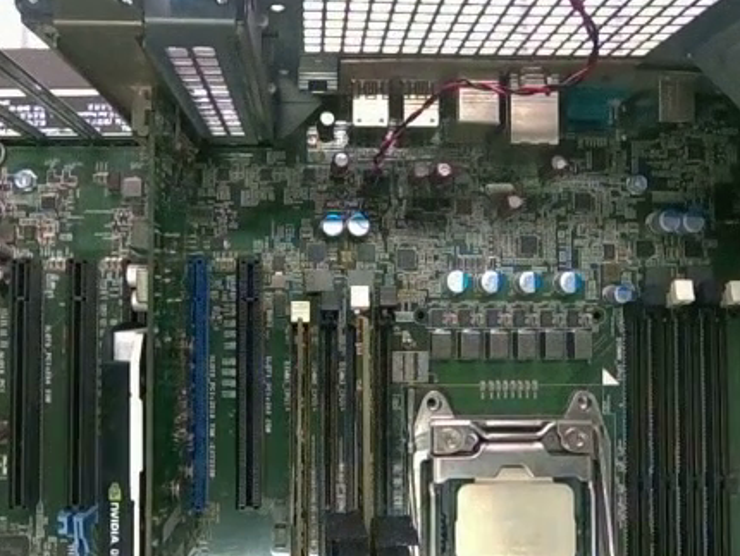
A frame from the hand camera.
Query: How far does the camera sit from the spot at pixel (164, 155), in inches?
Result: About 7.4in
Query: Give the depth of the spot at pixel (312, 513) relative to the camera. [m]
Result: About 0.242m
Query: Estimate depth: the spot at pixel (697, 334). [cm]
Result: About 26.0cm
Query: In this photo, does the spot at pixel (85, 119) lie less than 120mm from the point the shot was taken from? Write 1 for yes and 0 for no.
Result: 0
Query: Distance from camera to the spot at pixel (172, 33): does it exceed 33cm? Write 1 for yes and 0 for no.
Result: 0
